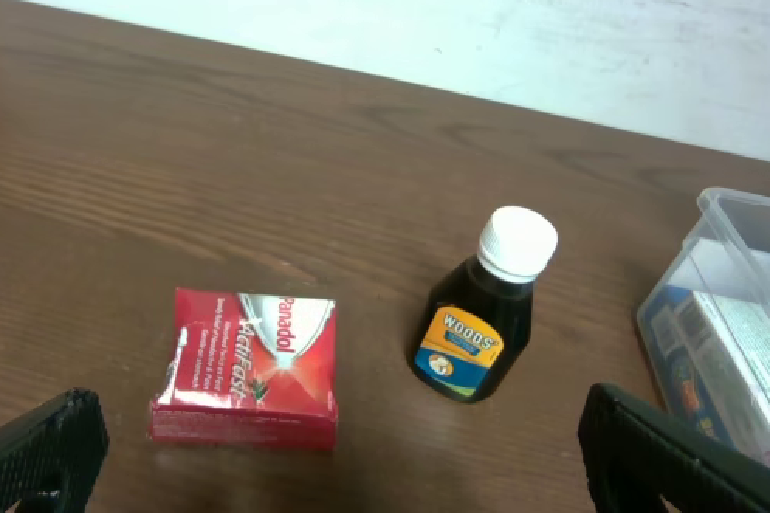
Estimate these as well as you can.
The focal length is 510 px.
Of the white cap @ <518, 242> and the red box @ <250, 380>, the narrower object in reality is the white cap.
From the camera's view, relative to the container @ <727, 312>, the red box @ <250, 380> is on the left.
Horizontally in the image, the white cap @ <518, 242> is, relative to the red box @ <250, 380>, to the right.
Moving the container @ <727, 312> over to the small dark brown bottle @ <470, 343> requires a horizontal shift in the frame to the left.
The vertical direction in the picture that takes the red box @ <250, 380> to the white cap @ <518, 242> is up.
